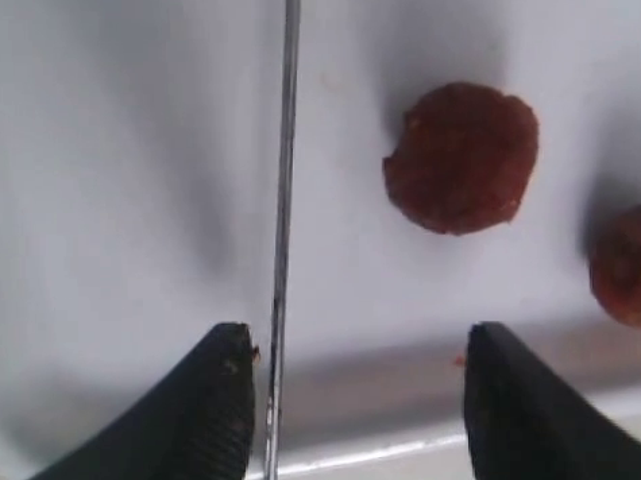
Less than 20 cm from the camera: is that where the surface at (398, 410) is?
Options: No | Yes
Yes
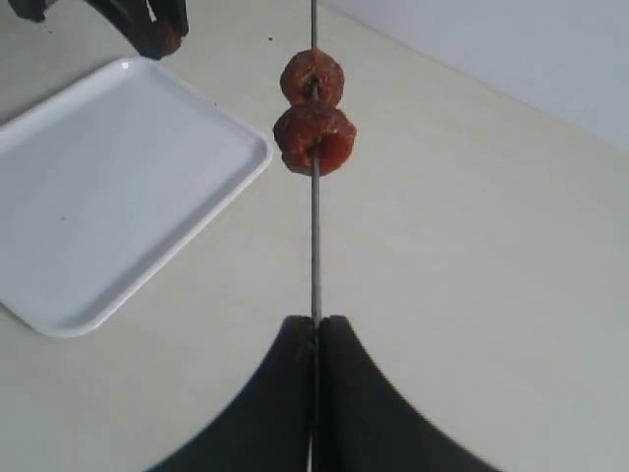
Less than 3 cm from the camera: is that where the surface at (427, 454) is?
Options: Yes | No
No
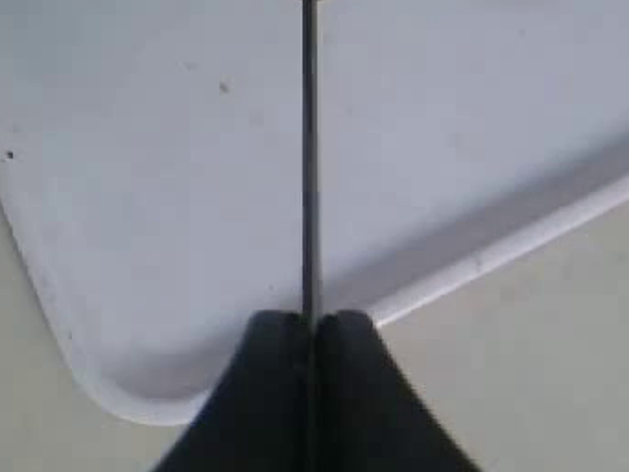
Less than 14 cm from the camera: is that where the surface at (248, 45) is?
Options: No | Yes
No
